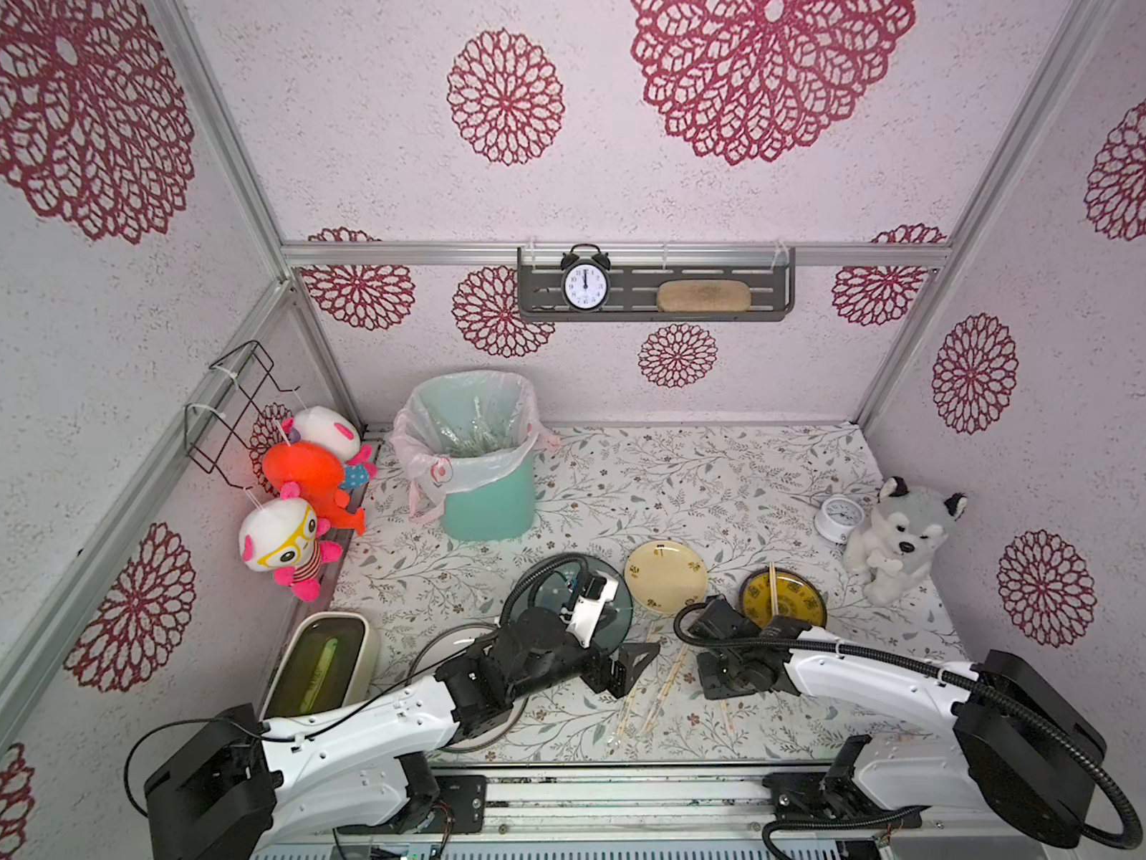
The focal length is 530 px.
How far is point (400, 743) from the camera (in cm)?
52.3
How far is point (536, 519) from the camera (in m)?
1.077
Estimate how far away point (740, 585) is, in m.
0.976
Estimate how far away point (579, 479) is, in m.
1.144
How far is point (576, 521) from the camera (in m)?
1.072
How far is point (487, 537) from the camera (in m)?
1.045
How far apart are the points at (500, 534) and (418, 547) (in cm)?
15.9
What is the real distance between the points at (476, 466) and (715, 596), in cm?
40.3
